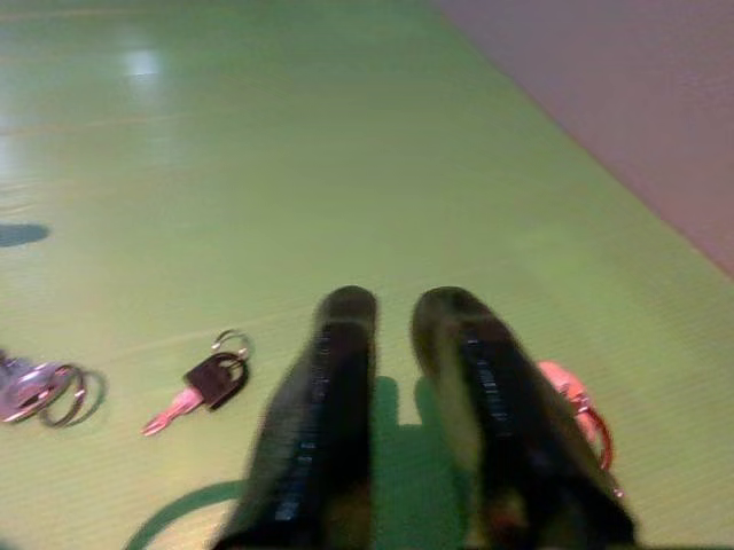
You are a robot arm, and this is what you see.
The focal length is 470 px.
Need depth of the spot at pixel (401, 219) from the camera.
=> 24.0 centimeters.
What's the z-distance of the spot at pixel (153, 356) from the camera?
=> 17.9 centimeters.
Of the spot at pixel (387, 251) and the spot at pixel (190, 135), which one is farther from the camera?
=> The spot at pixel (190, 135).
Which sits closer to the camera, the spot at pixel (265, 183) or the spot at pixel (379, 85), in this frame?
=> The spot at pixel (265, 183).
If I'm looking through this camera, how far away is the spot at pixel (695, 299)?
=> 21.7 centimeters.
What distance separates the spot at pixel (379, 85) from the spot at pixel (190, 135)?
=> 13.5 centimeters.
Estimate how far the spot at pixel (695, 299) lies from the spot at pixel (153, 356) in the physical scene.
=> 24.0 centimeters.
